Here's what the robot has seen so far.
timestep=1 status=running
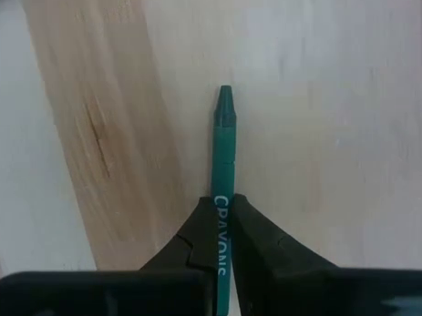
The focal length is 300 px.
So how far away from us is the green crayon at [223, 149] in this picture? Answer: Approx. 9.9 cm
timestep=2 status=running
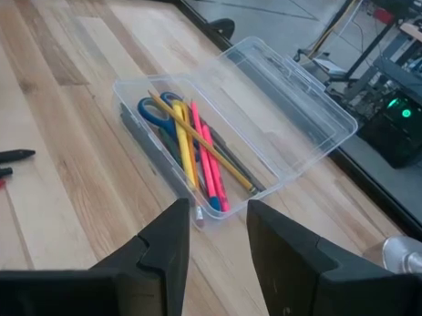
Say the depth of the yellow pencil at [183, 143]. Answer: Approx. 34.9 cm
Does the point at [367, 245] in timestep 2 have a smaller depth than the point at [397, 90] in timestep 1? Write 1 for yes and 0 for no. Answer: 0
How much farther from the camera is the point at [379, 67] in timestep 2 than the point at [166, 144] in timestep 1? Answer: 256.3 cm
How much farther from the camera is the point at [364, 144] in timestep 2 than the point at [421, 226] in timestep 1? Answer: 255.8 cm
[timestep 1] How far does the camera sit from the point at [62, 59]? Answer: Approx. 9.1 cm
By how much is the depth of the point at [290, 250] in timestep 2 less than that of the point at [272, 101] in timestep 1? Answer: 3.0 cm
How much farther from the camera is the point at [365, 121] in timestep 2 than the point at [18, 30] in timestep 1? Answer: 261.6 cm
